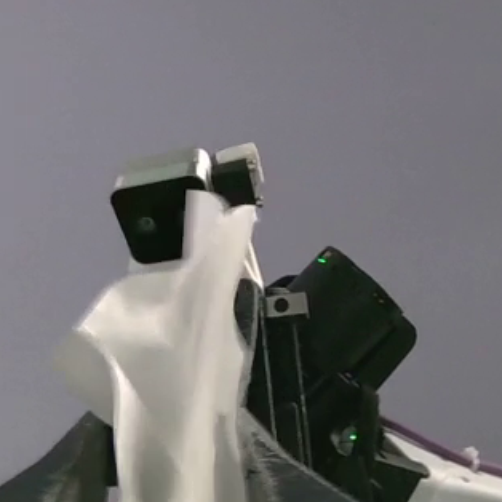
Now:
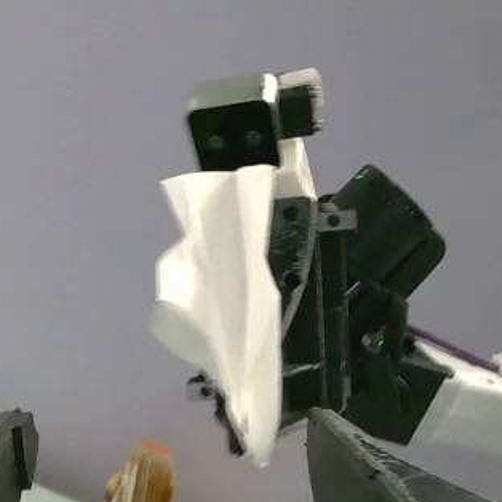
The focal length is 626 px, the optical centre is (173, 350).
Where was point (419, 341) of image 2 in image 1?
[391, 435]
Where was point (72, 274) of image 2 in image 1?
[37, 343]
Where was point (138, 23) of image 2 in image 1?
[113, 99]
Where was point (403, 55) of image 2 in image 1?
[372, 141]
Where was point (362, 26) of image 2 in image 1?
[332, 112]
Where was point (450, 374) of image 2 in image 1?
[425, 474]
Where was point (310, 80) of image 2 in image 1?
moved
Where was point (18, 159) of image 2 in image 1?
out of view
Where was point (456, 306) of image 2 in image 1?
[426, 389]
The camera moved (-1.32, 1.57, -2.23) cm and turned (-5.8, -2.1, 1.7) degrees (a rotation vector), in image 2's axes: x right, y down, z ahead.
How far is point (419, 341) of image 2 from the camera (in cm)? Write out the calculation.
Same point in image 1: (391, 435)
Lens distortion: small
With the camera's turn undone = (391, 435) rotated by (5.8, 2.1, -1.7) degrees = (417, 365)
Parallax in y = 365 - 341 = 24 px
Pixels from centre = 365 - 350 = 15 px
Depth = (focal length * move down - pixels from centre * move ahead) / parallax = (626 * 1.57 - 15 * (-2.23)) / 24 = (982.82 - (-33.45)) / 24 = 1016.27 / 24 = 42.3 cm
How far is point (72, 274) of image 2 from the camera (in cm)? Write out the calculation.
Same point in image 1: (37, 343)
Lens distortion: small
With the camera's turn undone = (37, 343) rotated by (5.8, 2.1, -1.7) degrees = (59, 283)
Parallax in x = 59 - 72 = -13 px
Pixels from centre = 59 - 173 = -114 px
Depth = (focal length * move right - pixels from centre * move ahead) / parallax = (626 * (-1.32) - (-114) * (-2.23)) / (-13) = (-826.32 - 254.22) / (-13) = -1080.54 / (-13) = 83.1 cm
